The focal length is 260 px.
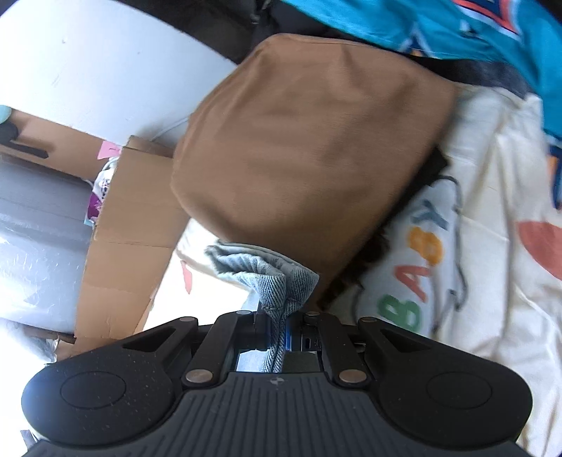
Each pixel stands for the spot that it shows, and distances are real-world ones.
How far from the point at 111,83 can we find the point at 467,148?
528 millimetres

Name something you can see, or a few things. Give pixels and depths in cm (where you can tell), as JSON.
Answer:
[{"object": "cardboard box", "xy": [129, 225], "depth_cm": 48.0}, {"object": "teal garment", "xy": [456, 27]}, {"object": "brown folded garment", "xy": [309, 140], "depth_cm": 24.7}]

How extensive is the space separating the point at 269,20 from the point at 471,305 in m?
0.536

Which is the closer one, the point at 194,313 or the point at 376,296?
the point at 376,296

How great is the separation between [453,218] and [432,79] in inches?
5.51

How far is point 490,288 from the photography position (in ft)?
0.560

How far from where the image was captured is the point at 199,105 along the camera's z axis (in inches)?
15.12

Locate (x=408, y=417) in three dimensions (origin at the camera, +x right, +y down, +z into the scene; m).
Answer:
(0.027, 0.038, 0.041)

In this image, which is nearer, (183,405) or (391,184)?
(183,405)

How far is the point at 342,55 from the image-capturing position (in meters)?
0.233

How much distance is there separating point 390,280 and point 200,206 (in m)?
0.231

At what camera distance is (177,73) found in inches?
14.62

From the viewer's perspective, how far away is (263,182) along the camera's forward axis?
0.268m

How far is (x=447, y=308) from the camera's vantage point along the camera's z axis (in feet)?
0.640

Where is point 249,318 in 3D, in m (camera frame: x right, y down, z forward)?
(-0.012, 0.031, 0.099)

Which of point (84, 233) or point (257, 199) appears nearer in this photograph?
point (257, 199)

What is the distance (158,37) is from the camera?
0.312m

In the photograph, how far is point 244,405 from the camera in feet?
0.161
